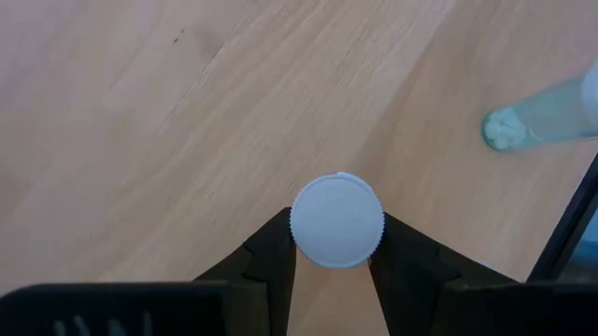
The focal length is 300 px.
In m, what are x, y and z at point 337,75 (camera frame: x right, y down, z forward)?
(0.019, -0.050, 0.157)

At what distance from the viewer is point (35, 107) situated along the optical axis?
184 millimetres

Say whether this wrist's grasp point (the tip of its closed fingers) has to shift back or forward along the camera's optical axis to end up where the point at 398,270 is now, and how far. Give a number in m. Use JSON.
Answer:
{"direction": "back", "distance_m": 0.037}

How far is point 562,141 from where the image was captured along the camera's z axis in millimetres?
131

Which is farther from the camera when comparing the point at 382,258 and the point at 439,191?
the point at 439,191

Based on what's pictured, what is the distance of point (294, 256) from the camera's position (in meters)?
0.10

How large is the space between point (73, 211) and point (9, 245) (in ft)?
0.13

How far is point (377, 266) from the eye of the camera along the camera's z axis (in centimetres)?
8.7

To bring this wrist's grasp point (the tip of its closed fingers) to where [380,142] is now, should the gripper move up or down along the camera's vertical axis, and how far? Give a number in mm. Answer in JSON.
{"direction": "up", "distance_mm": 34}

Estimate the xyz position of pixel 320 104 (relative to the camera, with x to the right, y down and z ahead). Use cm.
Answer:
(1.0, -3.4, 15.5)

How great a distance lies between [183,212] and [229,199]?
0.02 metres

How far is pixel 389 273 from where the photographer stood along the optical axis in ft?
0.26

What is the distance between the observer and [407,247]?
2.88 inches

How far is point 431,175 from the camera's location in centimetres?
15.7

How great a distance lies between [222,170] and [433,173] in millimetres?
108

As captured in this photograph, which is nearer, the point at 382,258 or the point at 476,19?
the point at 382,258

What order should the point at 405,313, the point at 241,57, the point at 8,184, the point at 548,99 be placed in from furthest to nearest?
the point at 8,184 > the point at 241,57 > the point at 548,99 > the point at 405,313

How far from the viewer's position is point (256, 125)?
0.496 ft

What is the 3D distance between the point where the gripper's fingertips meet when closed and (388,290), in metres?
0.04

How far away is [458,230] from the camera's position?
156mm

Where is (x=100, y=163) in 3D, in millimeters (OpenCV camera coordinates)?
(-124, -4, 185)

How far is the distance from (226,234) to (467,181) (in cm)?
12.7

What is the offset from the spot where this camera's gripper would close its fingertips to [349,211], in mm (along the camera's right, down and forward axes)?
(4, -7, -22)

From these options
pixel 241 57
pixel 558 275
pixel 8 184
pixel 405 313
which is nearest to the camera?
pixel 405 313

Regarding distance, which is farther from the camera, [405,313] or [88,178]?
[88,178]

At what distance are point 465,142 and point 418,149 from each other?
2.7 centimetres

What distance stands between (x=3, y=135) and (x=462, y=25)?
277 millimetres
